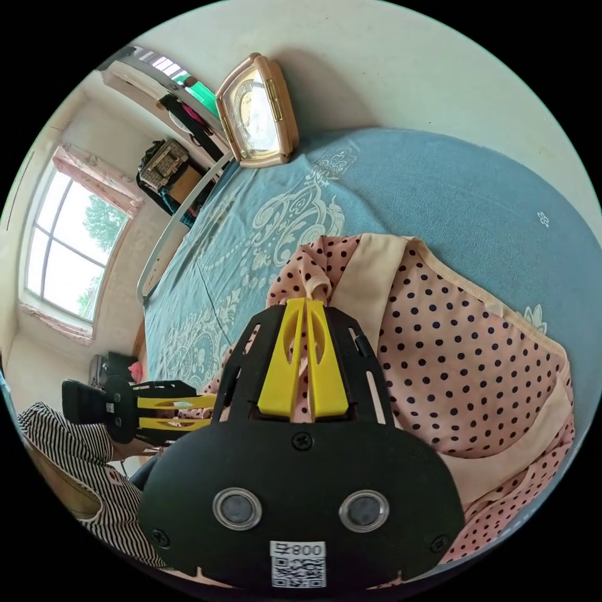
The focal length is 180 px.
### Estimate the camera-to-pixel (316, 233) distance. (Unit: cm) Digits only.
27.9

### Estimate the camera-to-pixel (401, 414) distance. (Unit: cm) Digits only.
14.1

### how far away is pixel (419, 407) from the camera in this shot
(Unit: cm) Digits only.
13.5

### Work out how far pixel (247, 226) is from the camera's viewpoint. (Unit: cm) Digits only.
41.6

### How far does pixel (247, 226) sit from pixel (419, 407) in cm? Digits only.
49.2

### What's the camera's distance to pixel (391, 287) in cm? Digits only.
18.5

